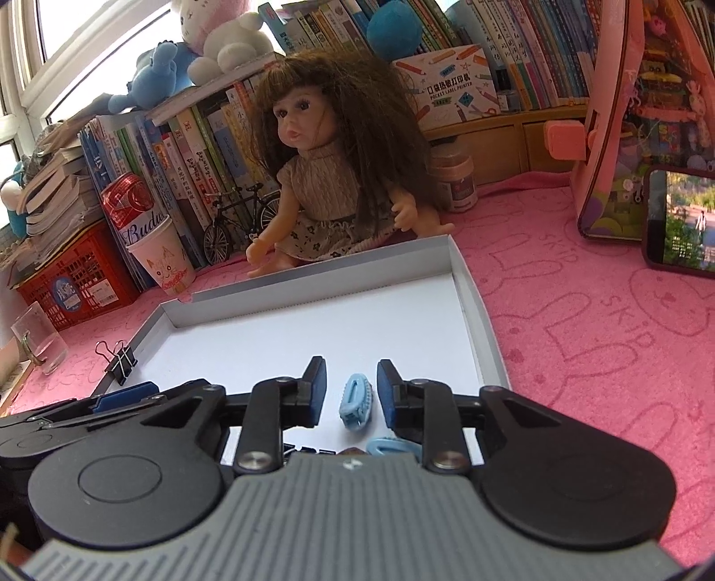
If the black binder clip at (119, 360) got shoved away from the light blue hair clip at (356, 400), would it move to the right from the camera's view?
no

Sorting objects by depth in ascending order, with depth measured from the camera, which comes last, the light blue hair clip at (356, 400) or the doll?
the doll

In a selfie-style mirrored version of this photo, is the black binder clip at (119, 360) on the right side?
yes

